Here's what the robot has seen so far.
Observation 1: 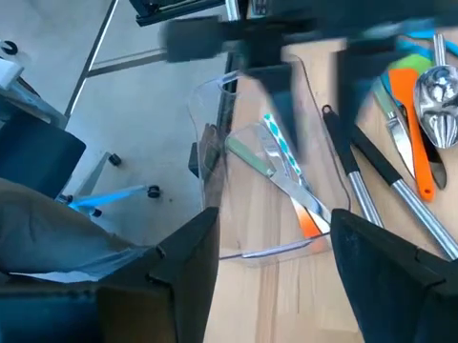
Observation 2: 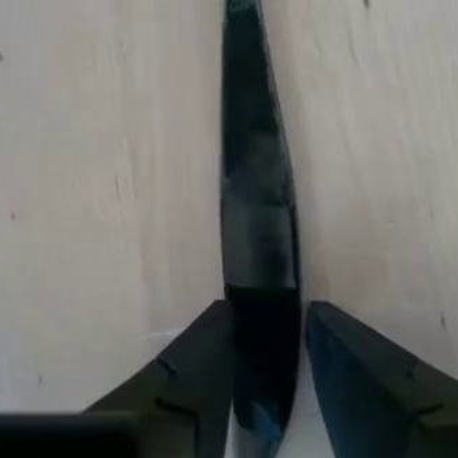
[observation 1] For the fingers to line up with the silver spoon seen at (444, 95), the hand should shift 9.3 inches to the right.
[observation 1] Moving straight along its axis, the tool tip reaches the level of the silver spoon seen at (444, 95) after 11.8 inches.
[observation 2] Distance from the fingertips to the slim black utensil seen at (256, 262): 1.1 inches.
